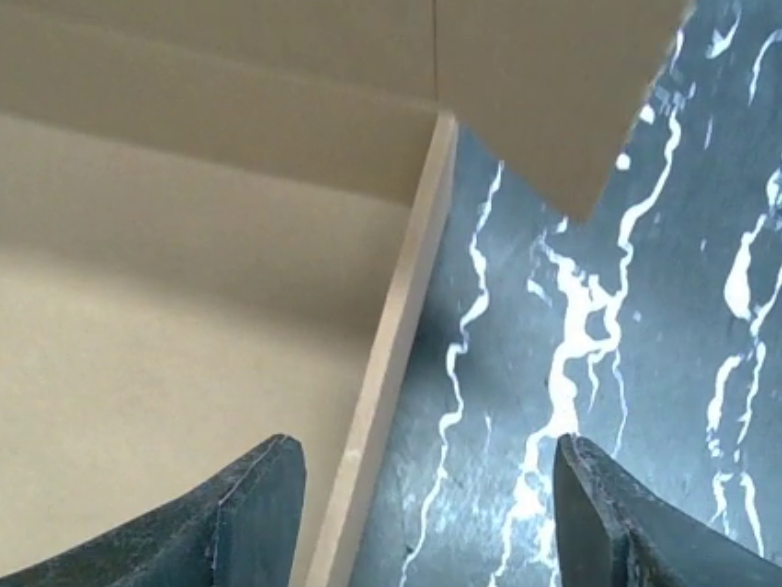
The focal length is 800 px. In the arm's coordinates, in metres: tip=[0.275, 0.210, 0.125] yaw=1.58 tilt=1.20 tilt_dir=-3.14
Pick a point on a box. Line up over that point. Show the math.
Box: pixel (70, 131)
Spot straight below the gripper: (433, 526)
Gap right in the image ≈ -0.129 m
Gap up in the image ≈ 0.137 m
Image right, in the arm's axes = (cos(yaw), sin(yaw)) = (cos(1.58), sin(1.58)) = (-0.009, 1.000)
Image up, in the arm's axes = (-sin(yaw), cos(yaw)) = (-1.000, -0.009)
Move = gap right · image right + gap up · image up = -0.129 · (-0.009, 1.000) + 0.137 · (-1.000, -0.009) = (-0.136, -0.130) m
Goal = tip + move = (0.275, 0.210) + (-0.136, -0.130) = (0.139, 0.080) m
Length of the move = √((-0.136)² + (-0.130)²) = 0.188 m
Lined up before moving (within 0.02 m)? 0.188 ≥ 0.02, so no
